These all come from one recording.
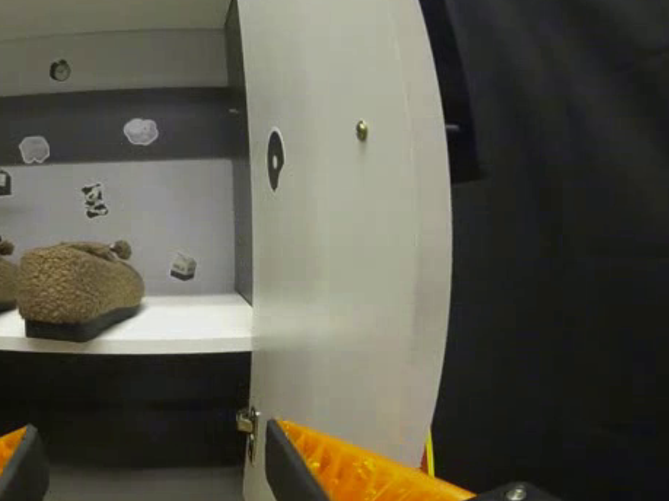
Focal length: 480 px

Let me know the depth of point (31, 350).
0.33 metres.
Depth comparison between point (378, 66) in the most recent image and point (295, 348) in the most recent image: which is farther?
Point (295, 348) in the most recent image.
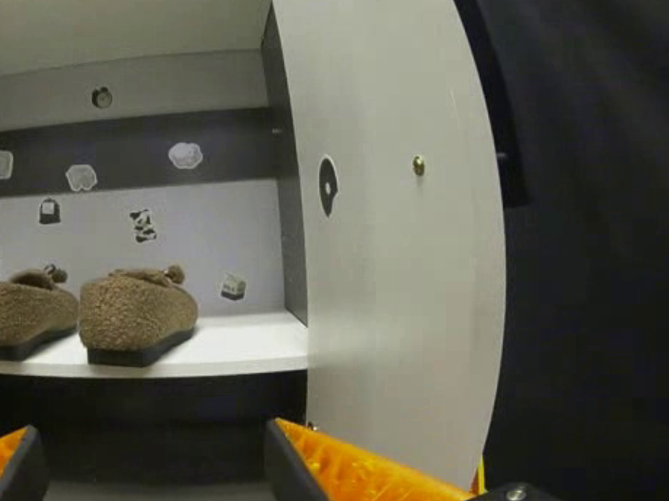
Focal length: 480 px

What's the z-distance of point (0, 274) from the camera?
0.60 metres.
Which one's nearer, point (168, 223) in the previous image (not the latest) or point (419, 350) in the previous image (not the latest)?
Point (419, 350) in the previous image (not the latest).
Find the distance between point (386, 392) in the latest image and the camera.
0.23 metres.
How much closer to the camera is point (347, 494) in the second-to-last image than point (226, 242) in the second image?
0.59 metres.
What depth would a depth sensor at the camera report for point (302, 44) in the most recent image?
0.33 metres.
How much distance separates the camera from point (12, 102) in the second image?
0.58 metres.
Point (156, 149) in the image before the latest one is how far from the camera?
0.65 metres.
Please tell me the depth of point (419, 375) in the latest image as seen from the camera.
0.20 metres.
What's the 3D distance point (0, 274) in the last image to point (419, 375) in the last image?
0.69 metres.
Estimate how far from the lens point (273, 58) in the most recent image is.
0.58 metres.
